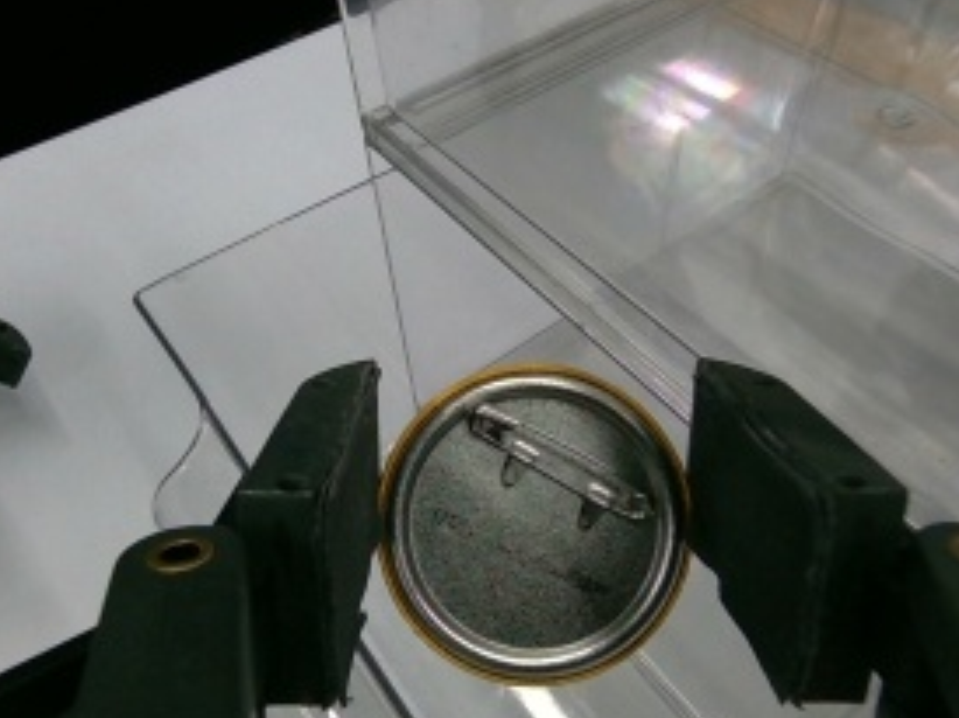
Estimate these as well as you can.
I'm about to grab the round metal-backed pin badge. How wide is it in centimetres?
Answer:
Approx. 3.6 cm
